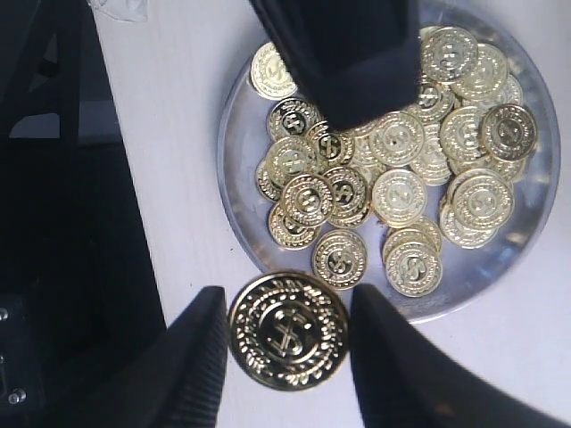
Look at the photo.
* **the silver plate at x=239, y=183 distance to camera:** 0.278 metres
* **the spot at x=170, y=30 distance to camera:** 0.279 metres
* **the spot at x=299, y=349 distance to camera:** 0.122 metres
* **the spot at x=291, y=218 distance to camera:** 0.275 metres
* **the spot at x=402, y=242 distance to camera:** 0.273 metres
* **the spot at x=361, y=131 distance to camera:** 0.270 metres
